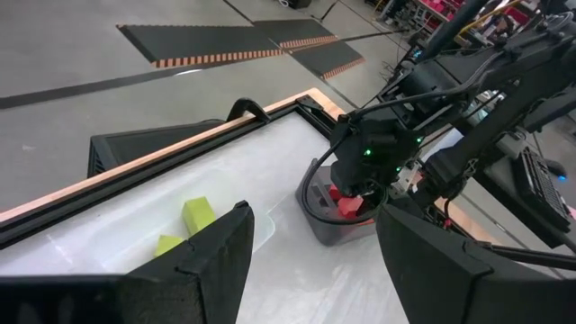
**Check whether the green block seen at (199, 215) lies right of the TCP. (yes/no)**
No.

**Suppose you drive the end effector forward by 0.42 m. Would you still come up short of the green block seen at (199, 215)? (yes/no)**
No.

